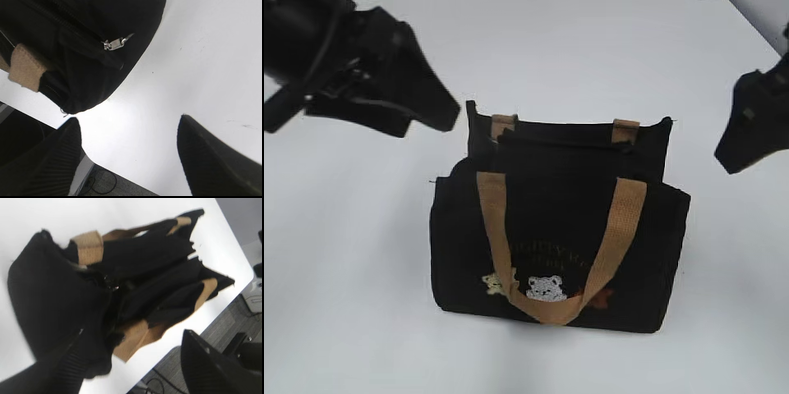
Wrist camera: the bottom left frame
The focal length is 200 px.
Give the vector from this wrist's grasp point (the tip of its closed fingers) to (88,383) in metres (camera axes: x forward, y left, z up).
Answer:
(0.153, 0.061, -0.093)

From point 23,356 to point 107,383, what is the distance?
115 mm

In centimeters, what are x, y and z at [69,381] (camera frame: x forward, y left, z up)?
(9.0, 2.8, -4.0)

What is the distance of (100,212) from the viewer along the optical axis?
31.7 cm

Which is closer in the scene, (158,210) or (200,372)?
(200,372)

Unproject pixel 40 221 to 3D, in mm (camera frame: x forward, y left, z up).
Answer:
(264, 120, 89)

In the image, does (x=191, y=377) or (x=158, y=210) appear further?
(x=158, y=210)

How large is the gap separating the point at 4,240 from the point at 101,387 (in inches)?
8.78

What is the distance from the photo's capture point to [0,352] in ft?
0.73

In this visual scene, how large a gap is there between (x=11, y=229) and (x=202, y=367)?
26.0 cm

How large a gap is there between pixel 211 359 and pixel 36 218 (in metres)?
0.27

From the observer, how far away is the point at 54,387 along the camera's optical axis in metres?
0.07

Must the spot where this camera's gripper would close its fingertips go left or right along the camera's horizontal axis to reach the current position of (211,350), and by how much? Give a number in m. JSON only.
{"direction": "right", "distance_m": 0.034}

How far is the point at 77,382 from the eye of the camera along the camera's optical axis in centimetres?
10.1

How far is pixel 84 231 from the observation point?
0.29m

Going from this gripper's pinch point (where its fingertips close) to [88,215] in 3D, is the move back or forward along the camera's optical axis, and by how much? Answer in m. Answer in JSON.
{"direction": "forward", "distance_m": 0.184}

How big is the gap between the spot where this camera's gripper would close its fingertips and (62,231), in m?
0.22

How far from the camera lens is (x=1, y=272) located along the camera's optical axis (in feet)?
0.76

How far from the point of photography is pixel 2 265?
0.767 ft

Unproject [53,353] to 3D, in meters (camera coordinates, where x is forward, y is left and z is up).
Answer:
(0.089, 0.035, -0.028)

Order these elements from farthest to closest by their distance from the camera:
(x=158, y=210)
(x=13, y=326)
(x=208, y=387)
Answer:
1. (x=158, y=210)
2. (x=13, y=326)
3. (x=208, y=387)

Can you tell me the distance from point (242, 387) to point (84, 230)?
28.0 centimetres

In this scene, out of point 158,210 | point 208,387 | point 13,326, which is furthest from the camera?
point 158,210

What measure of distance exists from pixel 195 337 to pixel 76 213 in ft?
0.85

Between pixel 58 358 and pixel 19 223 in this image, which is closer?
pixel 58 358

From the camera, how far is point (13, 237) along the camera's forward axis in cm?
24.5

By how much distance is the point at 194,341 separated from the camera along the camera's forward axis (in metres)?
0.10
